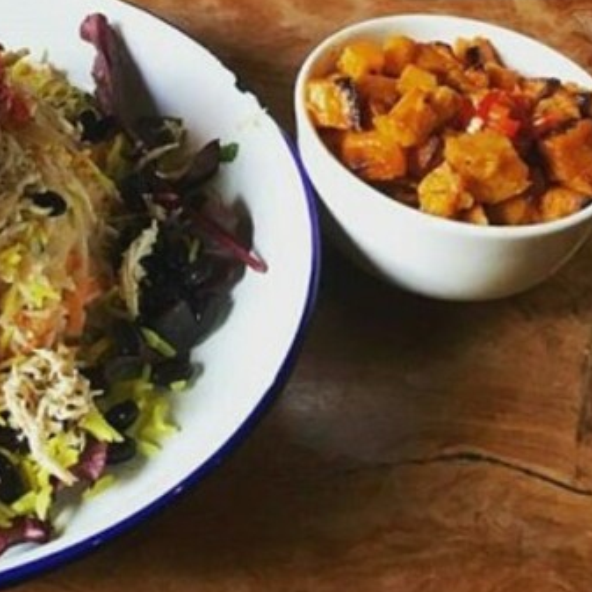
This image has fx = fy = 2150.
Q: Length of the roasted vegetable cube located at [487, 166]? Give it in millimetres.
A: It's about 27 mm long.
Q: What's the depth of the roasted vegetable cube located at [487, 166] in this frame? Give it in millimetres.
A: It's about 621 mm away.
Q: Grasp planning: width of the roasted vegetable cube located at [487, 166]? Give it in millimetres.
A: I'd estimate 19 mm.
